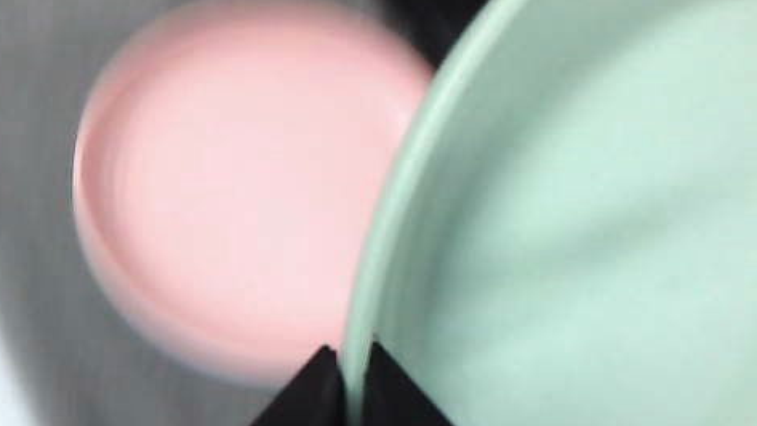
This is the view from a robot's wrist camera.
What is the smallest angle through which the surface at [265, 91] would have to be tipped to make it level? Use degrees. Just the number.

14

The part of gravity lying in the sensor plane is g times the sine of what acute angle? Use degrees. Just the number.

27

